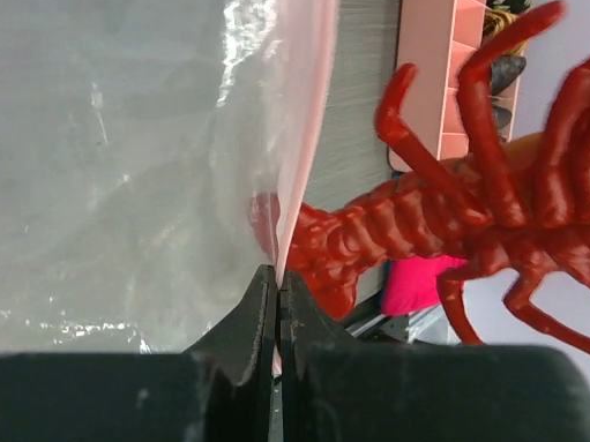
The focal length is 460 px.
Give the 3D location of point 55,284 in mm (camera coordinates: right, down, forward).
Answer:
(-187, 50, 350)

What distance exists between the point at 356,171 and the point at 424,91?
13.4 cm

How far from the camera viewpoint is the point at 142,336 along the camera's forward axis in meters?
0.40

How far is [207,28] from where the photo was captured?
37.0cm

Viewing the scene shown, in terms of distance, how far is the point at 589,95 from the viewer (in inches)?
5.39

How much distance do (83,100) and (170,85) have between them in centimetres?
6.8

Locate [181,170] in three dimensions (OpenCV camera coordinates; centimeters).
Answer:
(-9.5, -4.3, 38.1)

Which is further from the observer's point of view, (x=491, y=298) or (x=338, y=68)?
(x=491, y=298)

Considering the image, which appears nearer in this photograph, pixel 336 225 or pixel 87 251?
pixel 336 225

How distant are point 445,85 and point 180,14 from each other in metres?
0.34

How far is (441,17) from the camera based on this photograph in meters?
0.55

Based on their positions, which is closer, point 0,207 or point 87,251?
point 0,207

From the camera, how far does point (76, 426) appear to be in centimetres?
3.1

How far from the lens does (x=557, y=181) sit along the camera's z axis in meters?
0.15

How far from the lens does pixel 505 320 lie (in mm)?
865

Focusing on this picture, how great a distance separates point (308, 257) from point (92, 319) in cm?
24.8

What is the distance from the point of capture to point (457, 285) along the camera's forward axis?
0.21 meters
